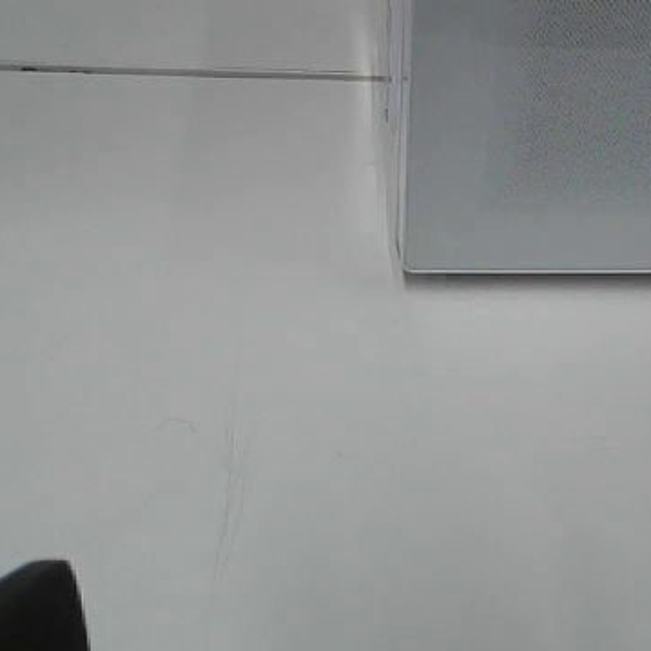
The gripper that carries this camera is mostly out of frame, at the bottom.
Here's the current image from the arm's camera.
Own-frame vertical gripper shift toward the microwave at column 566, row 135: up
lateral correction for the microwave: right: 2.5 in
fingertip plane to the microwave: 15.2 in
